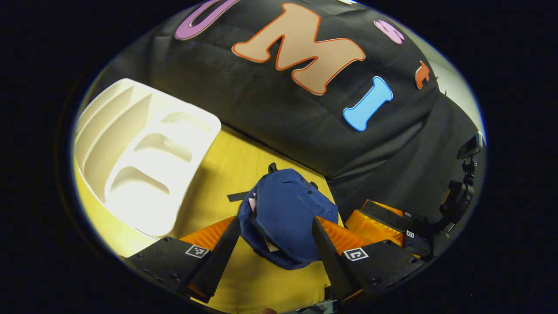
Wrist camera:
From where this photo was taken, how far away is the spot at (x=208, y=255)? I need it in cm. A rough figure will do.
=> That's 6 centimeters.
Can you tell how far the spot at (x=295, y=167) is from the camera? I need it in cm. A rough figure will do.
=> 68 centimeters from the camera.
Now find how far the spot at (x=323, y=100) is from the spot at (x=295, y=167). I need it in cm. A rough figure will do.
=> About 38 centimeters.
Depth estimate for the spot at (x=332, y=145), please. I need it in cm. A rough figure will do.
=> That's 60 centimeters.
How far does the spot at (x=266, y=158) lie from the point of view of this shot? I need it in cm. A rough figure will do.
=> Estimated at 58 centimeters.
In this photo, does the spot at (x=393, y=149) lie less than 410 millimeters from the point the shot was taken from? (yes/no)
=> No.
